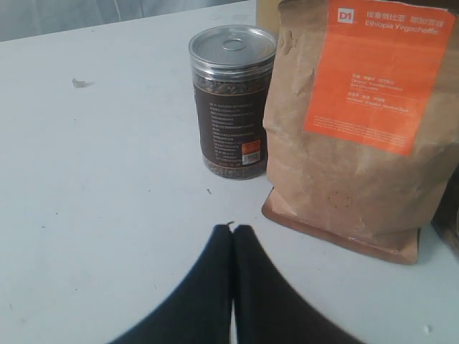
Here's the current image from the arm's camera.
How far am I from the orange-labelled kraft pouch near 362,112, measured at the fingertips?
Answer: 14 cm.
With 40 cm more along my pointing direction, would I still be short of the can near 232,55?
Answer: No.
